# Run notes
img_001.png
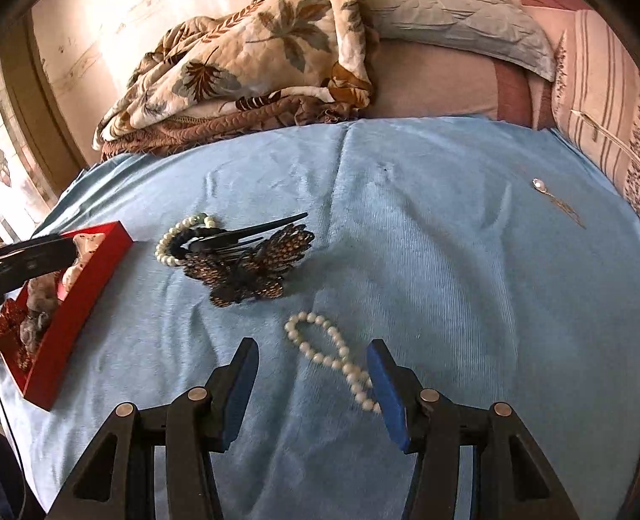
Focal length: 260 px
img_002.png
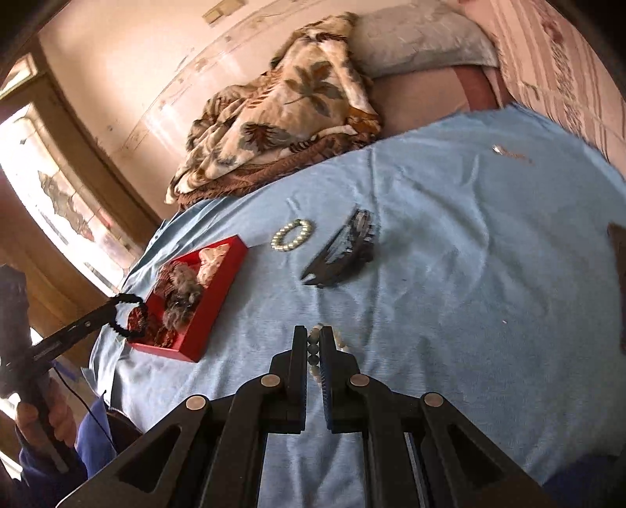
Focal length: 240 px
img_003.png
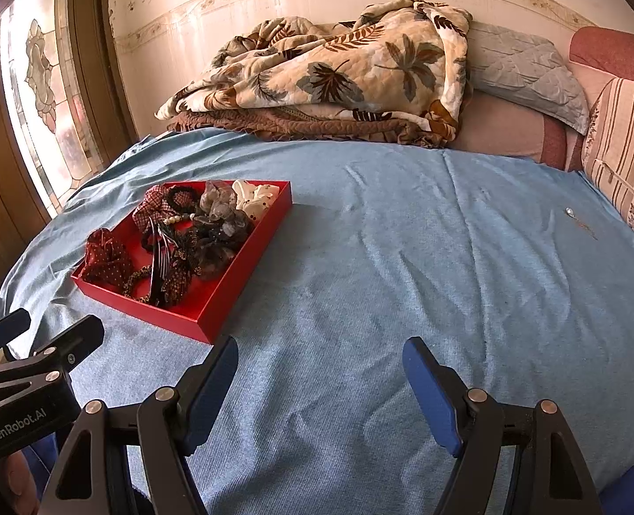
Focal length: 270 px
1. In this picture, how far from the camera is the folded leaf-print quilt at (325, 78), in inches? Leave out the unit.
19.3
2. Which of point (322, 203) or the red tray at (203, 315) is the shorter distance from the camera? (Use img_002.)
red tray at (203, 315)
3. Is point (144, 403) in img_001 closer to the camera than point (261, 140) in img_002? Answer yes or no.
Yes.
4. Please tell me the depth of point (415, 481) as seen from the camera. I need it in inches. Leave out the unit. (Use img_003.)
4.8
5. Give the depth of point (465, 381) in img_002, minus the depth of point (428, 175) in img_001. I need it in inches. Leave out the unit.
-4.4
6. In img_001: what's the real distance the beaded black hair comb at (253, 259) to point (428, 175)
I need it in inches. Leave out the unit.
7.9
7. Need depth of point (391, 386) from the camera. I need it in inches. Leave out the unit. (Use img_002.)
6.6
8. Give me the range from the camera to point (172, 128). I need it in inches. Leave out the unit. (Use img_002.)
35.3
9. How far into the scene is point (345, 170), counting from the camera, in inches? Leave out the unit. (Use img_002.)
18.6
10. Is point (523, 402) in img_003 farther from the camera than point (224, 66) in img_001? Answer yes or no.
No.
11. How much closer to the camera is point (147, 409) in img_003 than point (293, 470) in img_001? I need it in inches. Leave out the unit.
1.5
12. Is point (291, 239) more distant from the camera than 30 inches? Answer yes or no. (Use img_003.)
No.
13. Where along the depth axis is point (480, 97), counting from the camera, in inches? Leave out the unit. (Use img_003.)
18.3
